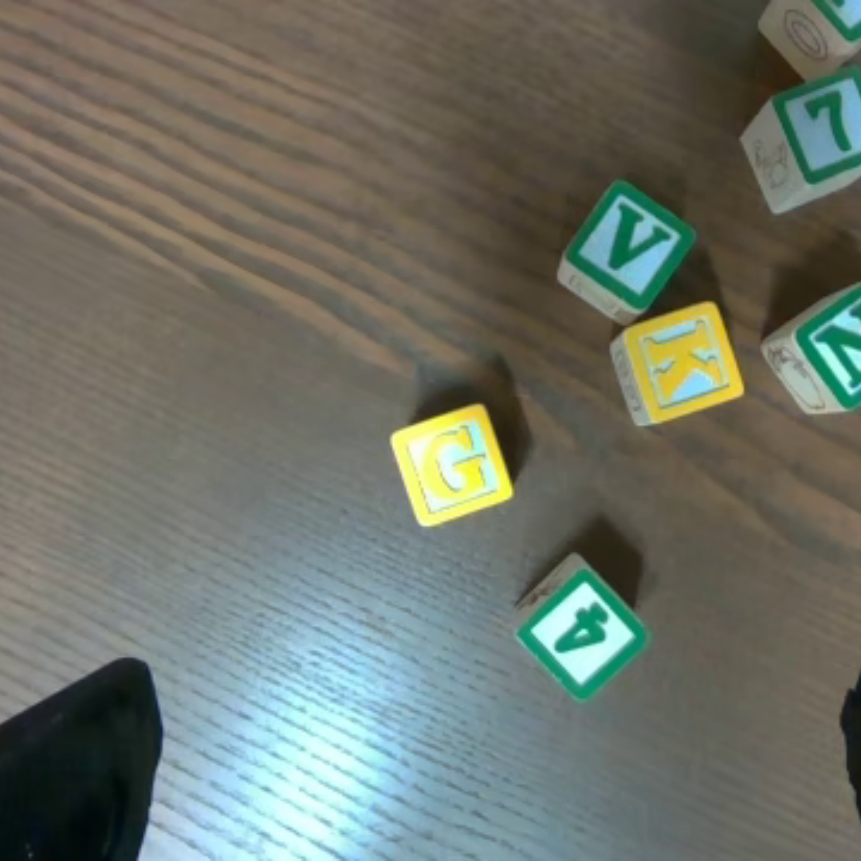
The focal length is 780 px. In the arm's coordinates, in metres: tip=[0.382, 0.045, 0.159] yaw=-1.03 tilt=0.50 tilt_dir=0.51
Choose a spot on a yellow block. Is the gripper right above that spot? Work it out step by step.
Yellow block: at (450, 462)
Spot straight below the gripper: (483, 553)
Offset right in the picture ≈ -0.011 m
Offset up in the picture ≈ 0.031 m
Picture right, in the arm's axes = (cos(yaw), sin(yaw)) = (cos(-1.03), sin(-1.03)) = (0.515, -0.857)
Picture up, in the arm's axes = (-sin(yaw), cos(yaw)) = (0.857, 0.515)
Move = offset right × picture right + offset up × picture up = -0.011 × (0.515, -0.857) + 0.031 × (0.857, 0.515) = (0.021, 0.025) m
New position = tip + move = (0.382, 0.045) + (0.021, 0.025) = (0.403, 0.070) m
Distance to move = √(0.021² + 0.025²) = 0.033 m
Lined up (within 0.02 m)? 0.033 ≥ 0.02, so no
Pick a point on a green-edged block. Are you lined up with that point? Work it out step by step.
Green-edged block: at (582, 634)
Spot straight below the gripper: (483, 553)
Offset right in the picture ≈ 0.030 m
Offset up in the picture ≈ -0.020 m
Picture right, in the arm's axes = (cos(yaw), sin(yaw)) = (cos(-1.03), sin(-1.03)) = (0.515, -0.857)
Picture up, in the arm's axes = (-sin(yaw), cos(yaw)) = (0.857, 0.515)
Move = offset right × picture right + offset up × picture up = 0.030 × (0.515, -0.857) + (-0.020) × (0.857, 0.515) = (-0.002, -0.036) m
New position = tip + move = (0.382, 0.045) + (-0.002, -0.036) = (0.380, 0.009) m
Distance to move = √((-0.002)² + (-0.036)²) = 0.036 m
Lined up (within 0.02 m)? 0.036 ≥ 0.02, so no
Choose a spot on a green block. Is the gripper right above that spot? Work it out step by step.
Green block: at (859, 347)
Spot straight below the gripper: (483, 553)
Offset right in the picture ≈ 0.112 m
Offset up in the picture ≈ 0.067 m
Picture right, in the arm's axes = (cos(yaw), sin(yaw)) = (cos(-1.03), sin(-1.03)) = (0.515, -0.857)
Picture up, in the arm's axes = (-sin(yaw), cos(yaw)) = (0.857, 0.515)
Move = offset right × picture right + offset up × picture up = 0.112 × (0.515, -0.857) + 0.067 × (0.857, 0.515) = (0.115, -0.061) m
New position = tip + move = (0.382, 0.045) + (0.115, -0.061) = (0.497, -0.016) m
Distance to move = √(0.115² + (-0.061)²) = 0.130 m
Lined up (within 0.02 m)? 0.130 ≥ 0.02, so no
